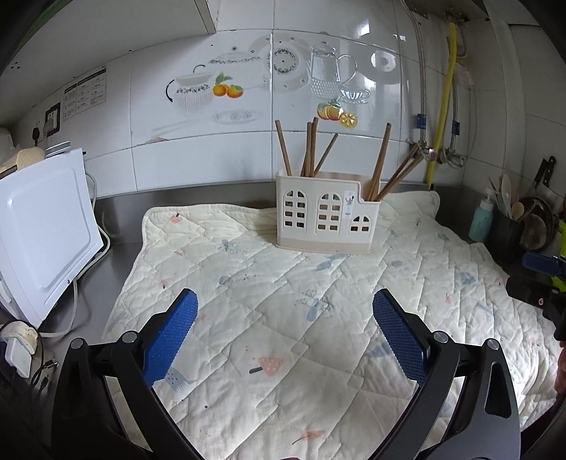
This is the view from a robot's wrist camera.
Input: Is it more than 30 inches from the camera to the spot at pixel (355, 205)?
[A] Yes
[B] No
Output: B
Input: From the viewpoint of this shot, is the spot at pixel (386, 312) under 2 inches away?
[A] Yes
[B] No
Output: B
Input: Could you tell me how far apart the spot at pixel (158, 347) and the spot at pixel (115, 129) really are?
[A] 21.0 inches
[B] 40.9 inches
Output: A
Input: Which is nearest the camera out of the spot at pixel (375, 363) and the spot at pixel (299, 129)?
[A] the spot at pixel (375, 363)
[B] the spot at pixel (299, 129)
Output: A
